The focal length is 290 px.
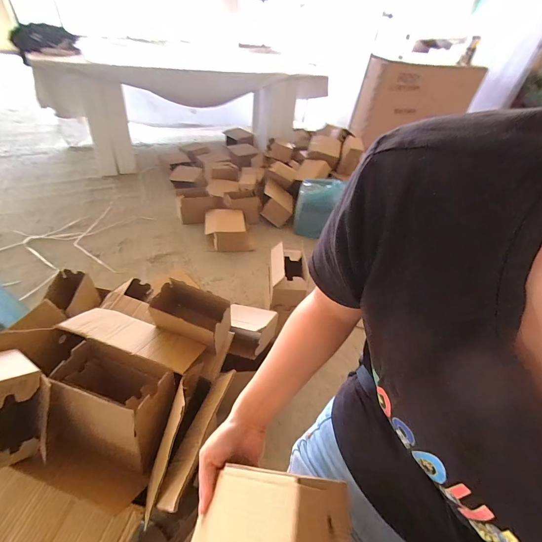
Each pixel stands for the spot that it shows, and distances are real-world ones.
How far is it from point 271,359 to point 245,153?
231.5 centimetres

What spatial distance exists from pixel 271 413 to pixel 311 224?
4.654 feet

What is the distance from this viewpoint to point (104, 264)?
1.413 m

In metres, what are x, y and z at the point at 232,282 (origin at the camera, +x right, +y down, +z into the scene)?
(-0.195, 0.059, 1.460)

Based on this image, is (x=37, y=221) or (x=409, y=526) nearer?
(x=409, y=526)

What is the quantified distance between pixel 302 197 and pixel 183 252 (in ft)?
2.403

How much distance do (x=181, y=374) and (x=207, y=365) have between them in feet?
0.399

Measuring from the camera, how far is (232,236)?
1.608 m

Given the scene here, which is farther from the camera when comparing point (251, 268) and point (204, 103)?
point (204, 103)

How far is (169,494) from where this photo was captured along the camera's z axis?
497 millimetres

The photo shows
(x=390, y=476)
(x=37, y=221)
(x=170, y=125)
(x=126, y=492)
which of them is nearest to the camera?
(x=390, y=476)

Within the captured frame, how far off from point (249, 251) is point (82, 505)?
1259 mm

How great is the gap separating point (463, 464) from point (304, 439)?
294 millimetres

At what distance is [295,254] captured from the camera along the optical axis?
1201 millimetres

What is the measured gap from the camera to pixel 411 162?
0.574ft

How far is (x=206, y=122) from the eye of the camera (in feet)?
8.062

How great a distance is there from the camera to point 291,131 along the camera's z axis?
2465 millimetres

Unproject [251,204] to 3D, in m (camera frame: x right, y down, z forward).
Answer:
(-0.113, -0.393, 1.700)

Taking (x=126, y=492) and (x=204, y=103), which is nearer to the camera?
(x=126, y=492)

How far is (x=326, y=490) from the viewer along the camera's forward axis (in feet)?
0.954

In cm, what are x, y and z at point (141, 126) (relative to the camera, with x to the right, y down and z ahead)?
(-105.5, -117.9, 233.6)

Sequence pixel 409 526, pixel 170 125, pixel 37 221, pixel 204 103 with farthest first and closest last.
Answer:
pixel 170 125 → pixel 204 103 → pixel 37 221 → pixel 409 526

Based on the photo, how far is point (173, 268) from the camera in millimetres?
1453
